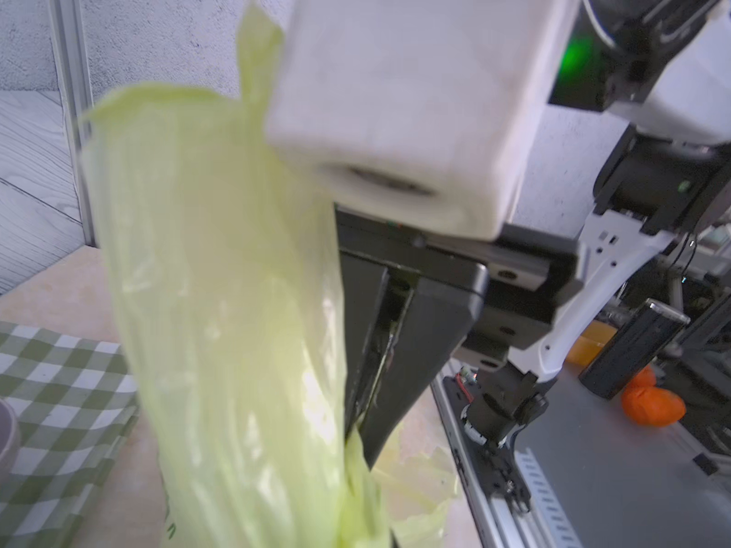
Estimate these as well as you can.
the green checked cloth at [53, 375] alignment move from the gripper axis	Left: 32.2 cm / down: 15.7 cm
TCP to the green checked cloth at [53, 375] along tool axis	21.8 cm
